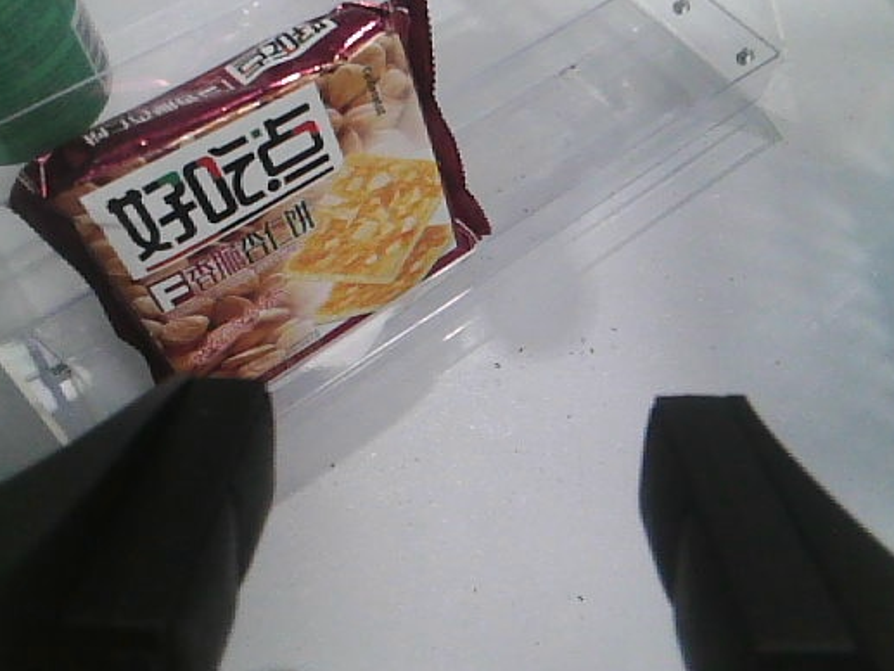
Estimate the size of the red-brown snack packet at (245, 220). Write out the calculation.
True size ≈ 13.6 cm
Endpoints: (99, 295), (443, 121)
Size in the image = √((443 − 99)² + (295 − 121)²) = 386 px
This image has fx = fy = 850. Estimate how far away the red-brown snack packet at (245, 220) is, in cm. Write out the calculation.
Depth = focal length × true size ÷ size in the image = 850 × 13.6 ÷ 386 = 29.9 cm
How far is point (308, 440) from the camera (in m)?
0.341
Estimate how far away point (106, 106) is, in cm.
28.3
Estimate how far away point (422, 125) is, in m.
0.313
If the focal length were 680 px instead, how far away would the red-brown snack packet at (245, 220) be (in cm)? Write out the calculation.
Depth = focal length × true size ÷ size in the image = 680 × 13.6 ÷ 386 = 24.0 cm
